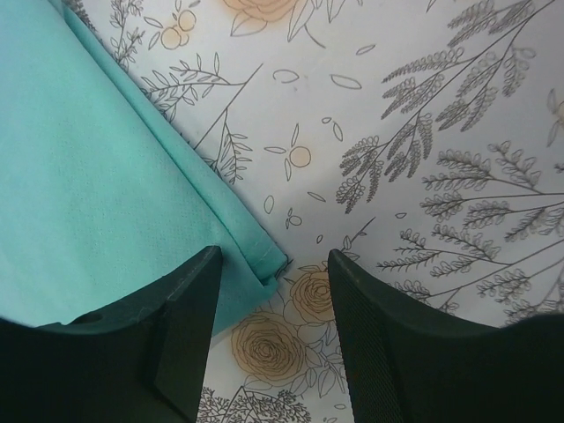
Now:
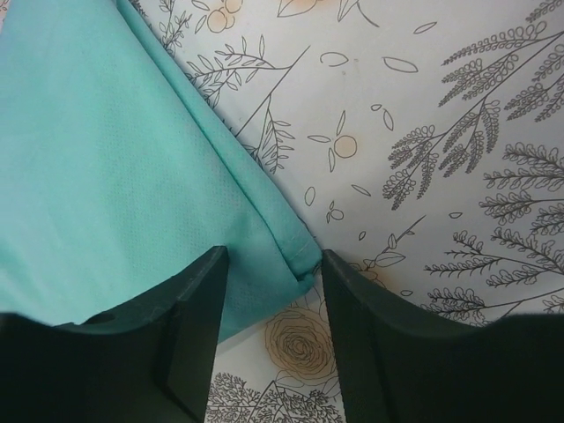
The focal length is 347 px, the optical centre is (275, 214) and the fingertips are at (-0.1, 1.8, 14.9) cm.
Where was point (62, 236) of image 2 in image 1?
[9, 256]
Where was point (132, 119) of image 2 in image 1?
[88, 134]
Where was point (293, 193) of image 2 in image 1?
[252, 202]
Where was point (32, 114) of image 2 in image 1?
out of view
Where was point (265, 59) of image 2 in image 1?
[220, 75]
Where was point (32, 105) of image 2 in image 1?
out of view
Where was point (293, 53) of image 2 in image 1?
[247, 70]
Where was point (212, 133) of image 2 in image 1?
[172, 147]
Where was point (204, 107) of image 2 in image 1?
[161, 122]
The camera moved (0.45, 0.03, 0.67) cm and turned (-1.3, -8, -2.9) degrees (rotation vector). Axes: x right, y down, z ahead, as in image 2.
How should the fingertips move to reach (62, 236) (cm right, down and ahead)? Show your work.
Same point in image 1: (9, 256)
Lens distortion: small
Without the rotation = (9, 256) rotated by (1.3, 8, 2.9) degrees = (78, 234)
Disparity in x = 78 - 62 = 16 px
Pixels from centre = 78 - 275 = -197 px
Depth = (focal length · move right - pixels from centre · move ahead) / disparity = (347 · 0.45 - (-197) · 0.67) / 16 = (156.15 - (-131.99)) / 16 = 288.14 / 16 = 18.0 cm
Right of the camera ≈ -11.2 cm
Down from the camera ≈ 1.2 cm
Offset = (right, down, depth) - fingertips = (-11.2, 1.2, 18.0) - (-0.1, 1.8, 14.9) = (-11.1, -0.6, 3.1) cm
Between the fingers? no
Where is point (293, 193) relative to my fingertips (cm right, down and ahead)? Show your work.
Same point in image 1: (252, 202)
Lens distortion: small
Without the rotation = (252, 202) rotated by (1.3, 8, 2.9) degrees = (301, 194)
Disparity in x = 301 - 293 = 8 px, too small to triangulate
Depth by eye ≈ 15.1 cm
Right of the camera = (x - centre x) · depth / focal length = (293 - 275) · 15.1 / 347 = 0.8 cm
Down from the camera = (y - centre y) · depth / focal length = (193 - 214) · 15.1 / 347 = -0.9 cm
Offset = (right, down, depth) - fingertips = (0.8, -0.9, 15.1) - (-0.1, 1.8, 14.9) = (0.9, -2.7, 0.2) cm
Between the fingers? no
